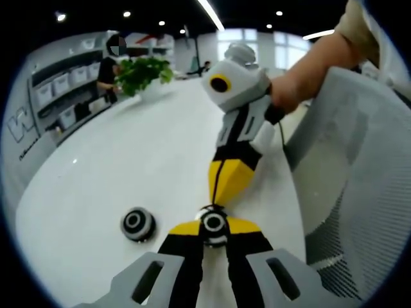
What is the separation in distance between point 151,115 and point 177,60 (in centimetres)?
478.2

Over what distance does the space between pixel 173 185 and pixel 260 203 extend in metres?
0.12

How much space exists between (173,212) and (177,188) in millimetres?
37

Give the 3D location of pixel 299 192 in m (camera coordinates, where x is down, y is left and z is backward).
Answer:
(0.329, -0.840, -1.070)

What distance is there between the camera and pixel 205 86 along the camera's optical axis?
0.530 feet

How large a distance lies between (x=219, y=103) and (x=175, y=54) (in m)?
5.16

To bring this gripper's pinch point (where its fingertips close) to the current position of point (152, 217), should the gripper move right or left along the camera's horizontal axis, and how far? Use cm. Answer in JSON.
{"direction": "left", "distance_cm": 7.2}

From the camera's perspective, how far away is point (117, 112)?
64.2 centimetres

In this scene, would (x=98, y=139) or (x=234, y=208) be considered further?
(x=98, y=139)

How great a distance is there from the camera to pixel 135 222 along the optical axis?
12.2cm

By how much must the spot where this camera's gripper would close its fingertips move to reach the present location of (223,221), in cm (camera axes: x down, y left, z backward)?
(0.2, -0.9, -0.5)

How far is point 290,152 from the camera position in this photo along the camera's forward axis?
0.23 meters

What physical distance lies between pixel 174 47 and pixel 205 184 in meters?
5.32

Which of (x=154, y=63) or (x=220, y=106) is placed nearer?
(x=220, y=106)

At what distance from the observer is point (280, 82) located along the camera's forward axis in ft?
0.54

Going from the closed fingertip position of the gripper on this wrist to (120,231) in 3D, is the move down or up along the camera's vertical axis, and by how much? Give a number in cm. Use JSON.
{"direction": "down", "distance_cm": 3.7}

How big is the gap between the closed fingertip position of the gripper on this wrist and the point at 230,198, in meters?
0.03

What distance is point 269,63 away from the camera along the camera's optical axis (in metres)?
3.62

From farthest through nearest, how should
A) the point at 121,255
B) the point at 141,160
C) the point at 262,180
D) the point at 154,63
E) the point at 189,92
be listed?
the point at 189,92 > the point at 154,63 > the point at 141,160 > the point at 262,180 > the point at 121,255

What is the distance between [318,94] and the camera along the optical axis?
0.534 feet

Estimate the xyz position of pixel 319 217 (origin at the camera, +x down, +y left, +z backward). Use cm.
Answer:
(52.1, -94.6, -82.3)

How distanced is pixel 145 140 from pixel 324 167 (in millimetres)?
1816

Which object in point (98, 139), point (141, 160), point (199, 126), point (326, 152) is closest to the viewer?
point (141, 160)

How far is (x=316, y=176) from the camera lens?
3.832 feet

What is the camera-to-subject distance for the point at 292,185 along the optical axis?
0.17 m

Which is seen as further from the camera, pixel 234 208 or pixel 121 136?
pixel 121 136

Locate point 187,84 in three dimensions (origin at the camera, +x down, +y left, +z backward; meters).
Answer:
(-0.658, 0.207, -1.093)
